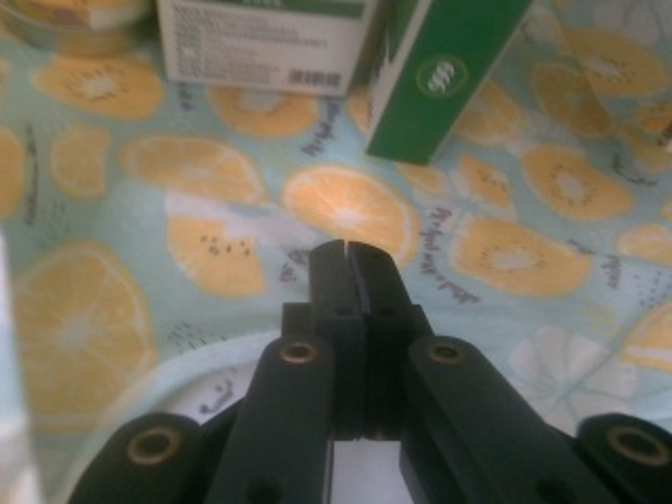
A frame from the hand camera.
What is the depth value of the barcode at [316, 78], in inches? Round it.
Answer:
It's roughly 7 inches from the lens.
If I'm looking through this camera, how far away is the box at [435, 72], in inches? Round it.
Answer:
I'd estimate 6 inches.
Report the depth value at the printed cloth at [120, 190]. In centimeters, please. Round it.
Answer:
Estimated at 15 centimeters.
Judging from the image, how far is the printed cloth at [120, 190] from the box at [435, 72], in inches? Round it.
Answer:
That's roughly 4 inches.
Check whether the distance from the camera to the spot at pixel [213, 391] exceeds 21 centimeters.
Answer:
nope
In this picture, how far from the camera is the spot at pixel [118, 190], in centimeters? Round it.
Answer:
15 centimeters from the camera.
